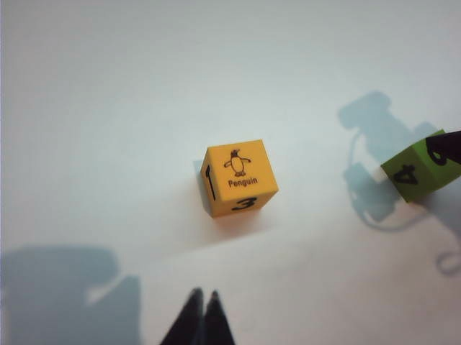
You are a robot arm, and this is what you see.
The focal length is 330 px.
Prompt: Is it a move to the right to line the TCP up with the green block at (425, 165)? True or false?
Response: true

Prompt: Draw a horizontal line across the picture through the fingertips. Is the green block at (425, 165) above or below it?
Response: above

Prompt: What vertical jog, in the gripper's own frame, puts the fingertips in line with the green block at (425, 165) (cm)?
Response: down 7.2 cm

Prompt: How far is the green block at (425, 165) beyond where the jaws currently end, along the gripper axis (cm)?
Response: 22.7 cm

